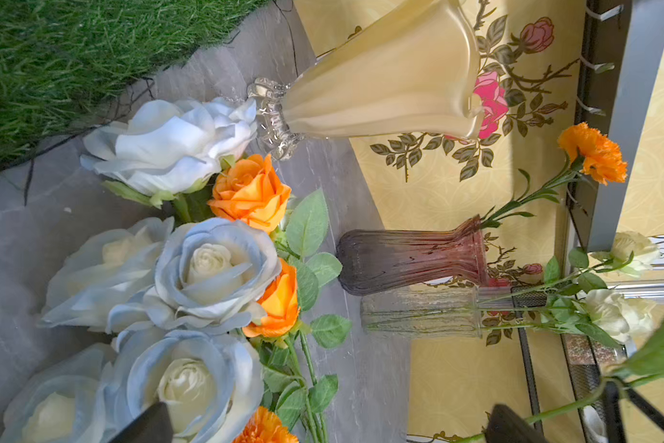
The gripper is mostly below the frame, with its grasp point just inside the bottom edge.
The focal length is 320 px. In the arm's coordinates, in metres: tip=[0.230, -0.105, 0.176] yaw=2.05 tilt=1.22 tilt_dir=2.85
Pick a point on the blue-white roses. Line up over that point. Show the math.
Blue-white roses: pixel (205, 273)
Going straight down, the gripper lands at: (75, 388)
Offset right in the image ≈ 0.038 m
Offset up in the image ≈ 0.055 m
Image right, in the arm's axes = (cos(yaw), sin(yaw)) = (cos(2.05), sin(2.05)) = (-0.461, 0.887)
Image up, in the arm's axes = (-sin(yaw), cos(yaw)) = (-0.887, -0.461)
Move = offset right × image right + offset up × image up = 0.038 × (-0.461, 0.887) + 0.055 × (-0.887, -0.461) = (-0.066, 0.008) m
Goal = tip + move = (0.230, -0.105) + (-0.066, 0.008) = (0.164, -0.097) m
Distance to move = √((-0.066)² + 0.008²) = 0.066 m
Lined up before the move (within 0.02 m)? 0.066 ≥ 0.02, so no
